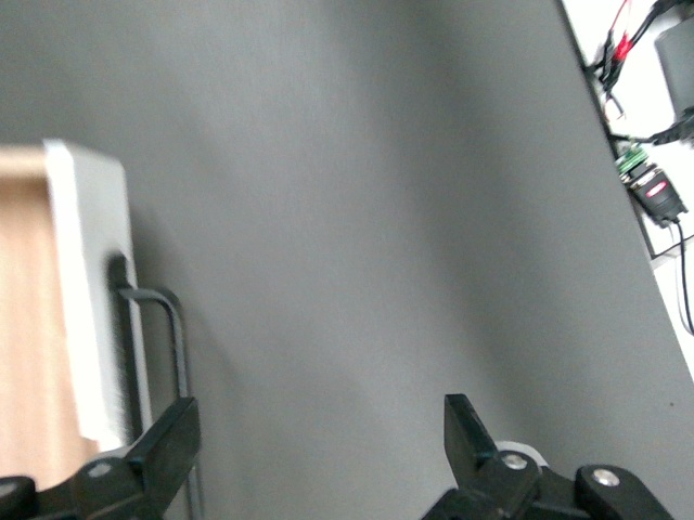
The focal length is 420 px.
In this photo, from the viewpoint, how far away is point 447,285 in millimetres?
415

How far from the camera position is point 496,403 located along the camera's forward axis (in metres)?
0.441

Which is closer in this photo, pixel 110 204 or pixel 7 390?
pixel 110 204

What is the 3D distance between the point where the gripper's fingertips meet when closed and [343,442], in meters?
0.283

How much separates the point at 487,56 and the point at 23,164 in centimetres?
37.3

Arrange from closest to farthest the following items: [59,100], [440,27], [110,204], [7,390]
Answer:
[110,204]
[7,390]
[59,100]
[440,27]

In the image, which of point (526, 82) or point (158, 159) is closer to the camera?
point (158, 159)

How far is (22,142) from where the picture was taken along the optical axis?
1.129 feet

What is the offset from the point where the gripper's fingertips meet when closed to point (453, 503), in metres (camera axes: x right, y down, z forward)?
(0.031, -0.014, -0.079)

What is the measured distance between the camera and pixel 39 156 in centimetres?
19.6

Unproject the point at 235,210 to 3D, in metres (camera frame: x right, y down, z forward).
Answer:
(-0.103, -0.048, 0.377)

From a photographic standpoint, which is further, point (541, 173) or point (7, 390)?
point (541, 173)

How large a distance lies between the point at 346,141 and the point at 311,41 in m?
0.090

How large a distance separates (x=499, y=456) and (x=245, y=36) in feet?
1.223

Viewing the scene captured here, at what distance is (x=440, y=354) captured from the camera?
424mm

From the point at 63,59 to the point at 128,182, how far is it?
10.8 cm

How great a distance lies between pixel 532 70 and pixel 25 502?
18.07 inches

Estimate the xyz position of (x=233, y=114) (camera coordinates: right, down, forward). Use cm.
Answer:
(-10.2, -13.1, 36.5)

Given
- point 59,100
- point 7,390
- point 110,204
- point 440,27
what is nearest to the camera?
point 110,204

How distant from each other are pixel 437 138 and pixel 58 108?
327 mm

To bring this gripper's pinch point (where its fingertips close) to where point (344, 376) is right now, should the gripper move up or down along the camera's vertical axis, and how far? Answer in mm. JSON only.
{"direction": "down", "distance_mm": 48}

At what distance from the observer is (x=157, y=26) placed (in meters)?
0.347

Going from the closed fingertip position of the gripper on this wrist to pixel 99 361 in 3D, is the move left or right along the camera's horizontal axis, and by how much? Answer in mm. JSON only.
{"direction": "left", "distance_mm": 115}

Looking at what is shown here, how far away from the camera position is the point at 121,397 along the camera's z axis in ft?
0.754

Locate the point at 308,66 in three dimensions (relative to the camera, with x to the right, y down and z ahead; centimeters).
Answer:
(-3.7, -17.5, 36.8)

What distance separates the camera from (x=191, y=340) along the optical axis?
0.386 metres

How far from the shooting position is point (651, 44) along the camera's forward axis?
432mm
